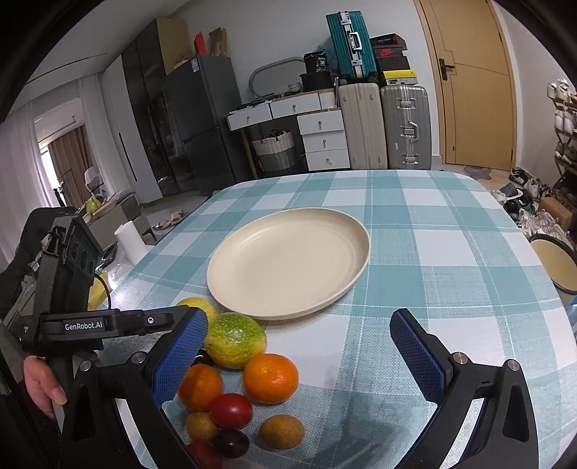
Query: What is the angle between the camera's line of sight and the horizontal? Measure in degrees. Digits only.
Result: 31
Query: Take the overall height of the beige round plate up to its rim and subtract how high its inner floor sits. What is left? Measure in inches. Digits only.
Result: 0.9
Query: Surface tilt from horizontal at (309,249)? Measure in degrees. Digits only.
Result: 1
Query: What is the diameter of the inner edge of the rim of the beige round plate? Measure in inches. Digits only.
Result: 7.5
